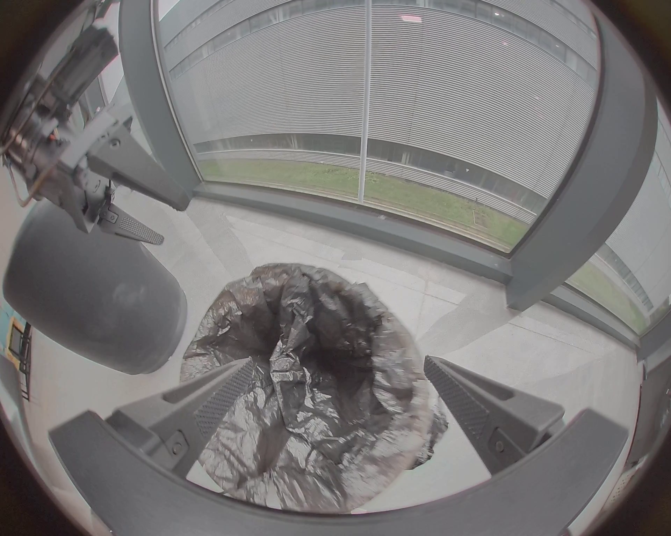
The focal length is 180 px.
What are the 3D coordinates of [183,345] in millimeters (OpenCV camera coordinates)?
(-395, 200, 364)

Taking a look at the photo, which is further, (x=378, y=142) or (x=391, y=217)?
(x=391, y=217)

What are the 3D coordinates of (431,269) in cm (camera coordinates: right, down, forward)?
(27.3, 0.3, 48.2)

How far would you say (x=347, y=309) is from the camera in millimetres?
184

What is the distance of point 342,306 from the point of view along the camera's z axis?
18.5 centimetres

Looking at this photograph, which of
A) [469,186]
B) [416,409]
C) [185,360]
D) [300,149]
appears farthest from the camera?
[300,149]

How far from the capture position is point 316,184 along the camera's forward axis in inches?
23.06

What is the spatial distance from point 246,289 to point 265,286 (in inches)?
0.91

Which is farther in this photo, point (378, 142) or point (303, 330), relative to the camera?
point (378, 142)

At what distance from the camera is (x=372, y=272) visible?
0.48m

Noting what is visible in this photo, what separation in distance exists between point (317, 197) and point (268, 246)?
0.795 ft

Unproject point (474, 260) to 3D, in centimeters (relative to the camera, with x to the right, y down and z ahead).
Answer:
(39.6, -2.5, 44.1)

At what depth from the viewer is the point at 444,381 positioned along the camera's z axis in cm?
7.1

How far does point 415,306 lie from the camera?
42.3 centimetres

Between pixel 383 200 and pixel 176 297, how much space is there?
25.69 inches

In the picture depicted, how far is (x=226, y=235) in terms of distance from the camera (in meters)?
0.60

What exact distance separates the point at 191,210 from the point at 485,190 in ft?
3.83

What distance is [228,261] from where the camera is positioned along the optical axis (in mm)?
523

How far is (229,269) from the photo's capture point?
50.7cm

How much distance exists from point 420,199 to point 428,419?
1.679ft

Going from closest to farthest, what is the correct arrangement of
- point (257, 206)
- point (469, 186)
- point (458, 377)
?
1. point (458, 377)
2. point (469, 186)
3. point (257, 206)

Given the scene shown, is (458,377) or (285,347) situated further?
(285,347)

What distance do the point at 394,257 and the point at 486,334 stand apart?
1.082 feet
